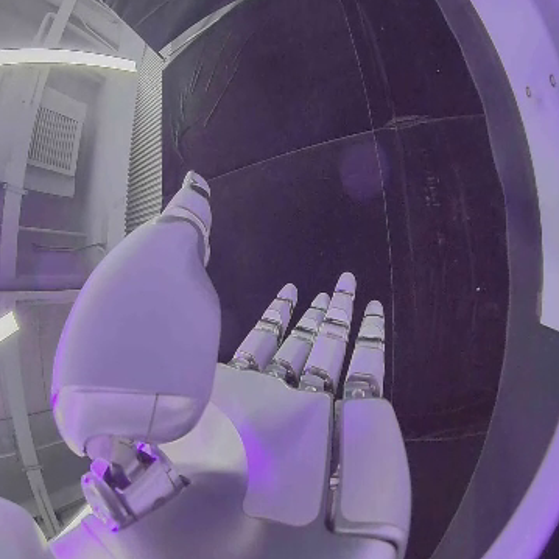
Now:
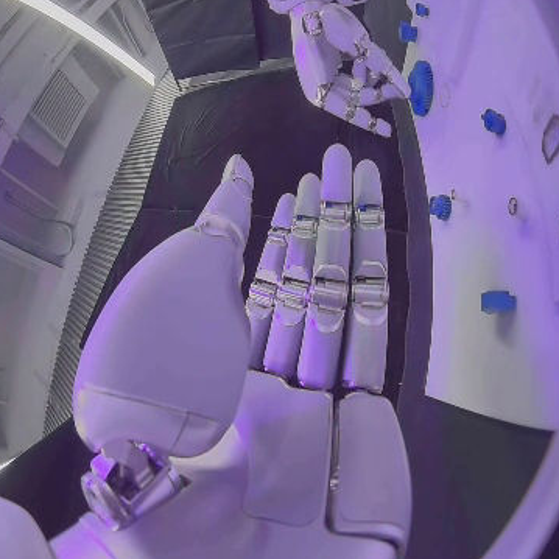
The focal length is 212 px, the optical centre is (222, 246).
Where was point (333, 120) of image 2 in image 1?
[341, 11]
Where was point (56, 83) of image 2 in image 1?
[43, 121]
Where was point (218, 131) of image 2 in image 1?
[219, 81]
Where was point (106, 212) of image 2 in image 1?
[131, 216]
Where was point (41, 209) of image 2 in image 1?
[70, 243]
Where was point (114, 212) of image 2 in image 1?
[139, 213]
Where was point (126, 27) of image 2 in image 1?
[90, 30]
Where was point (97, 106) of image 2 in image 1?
[90, 120]
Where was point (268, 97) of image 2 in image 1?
[260, 21]
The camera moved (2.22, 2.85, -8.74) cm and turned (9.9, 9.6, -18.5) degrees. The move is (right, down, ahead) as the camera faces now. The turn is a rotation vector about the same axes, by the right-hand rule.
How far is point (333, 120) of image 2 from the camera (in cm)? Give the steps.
Match in image 1: (341, 11)
Lens distortion: too large to triangulate
Estimated depth: about 81.2 cm
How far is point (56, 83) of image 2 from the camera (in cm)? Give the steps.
Match in image 1: (43, 121)
Lens distortion: too large to triangulate
Estimated depth: about 161.1 cm
